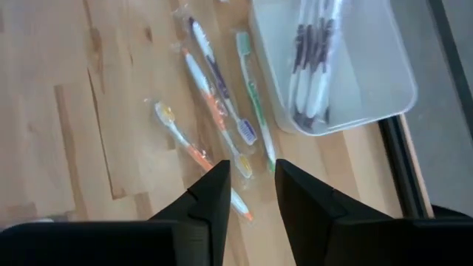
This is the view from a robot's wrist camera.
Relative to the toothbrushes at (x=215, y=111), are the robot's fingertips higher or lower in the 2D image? Lower
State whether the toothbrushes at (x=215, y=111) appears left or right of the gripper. Left!
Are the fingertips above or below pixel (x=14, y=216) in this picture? Above
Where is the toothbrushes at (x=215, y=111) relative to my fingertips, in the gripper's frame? Left: 3.6 cm / down: 2.9 cm / forward: 19.8 cm
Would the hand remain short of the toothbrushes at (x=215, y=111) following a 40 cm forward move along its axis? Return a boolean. false
